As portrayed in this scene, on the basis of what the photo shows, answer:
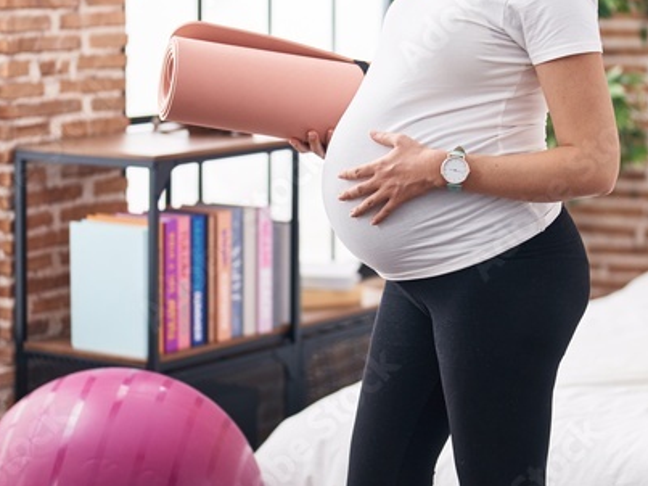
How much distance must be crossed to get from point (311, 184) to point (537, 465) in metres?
2.70

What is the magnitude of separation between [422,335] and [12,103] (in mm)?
1636

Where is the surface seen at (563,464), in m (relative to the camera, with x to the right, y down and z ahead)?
(0.45, 0.42, 3.17)

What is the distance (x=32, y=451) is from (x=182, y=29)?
91 centimetres

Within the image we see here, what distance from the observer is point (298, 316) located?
161 inches

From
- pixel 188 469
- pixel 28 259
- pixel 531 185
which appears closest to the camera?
pixel 531 185

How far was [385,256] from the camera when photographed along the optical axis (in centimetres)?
245

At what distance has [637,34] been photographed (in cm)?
549

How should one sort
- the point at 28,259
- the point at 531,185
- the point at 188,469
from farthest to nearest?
the point at 28,259
the point at 188,469
the point at 531,185

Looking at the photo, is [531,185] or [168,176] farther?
[168,176]

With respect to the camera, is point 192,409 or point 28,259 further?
point 28,259

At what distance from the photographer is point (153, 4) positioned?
4347mm

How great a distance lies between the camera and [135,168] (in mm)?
4015

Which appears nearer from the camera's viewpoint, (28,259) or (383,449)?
(383,449)

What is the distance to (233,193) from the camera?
4.68 m

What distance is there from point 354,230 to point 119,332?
1.40 meters

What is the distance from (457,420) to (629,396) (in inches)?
43.2

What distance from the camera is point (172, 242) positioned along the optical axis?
373 centimetres

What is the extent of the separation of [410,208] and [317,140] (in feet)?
1.05

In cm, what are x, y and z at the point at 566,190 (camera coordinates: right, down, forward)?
(34, -7, 235)

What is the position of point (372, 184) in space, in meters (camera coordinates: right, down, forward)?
(0.07, -0.08, 2.41)

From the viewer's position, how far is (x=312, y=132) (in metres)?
2.68

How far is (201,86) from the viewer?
2642mm
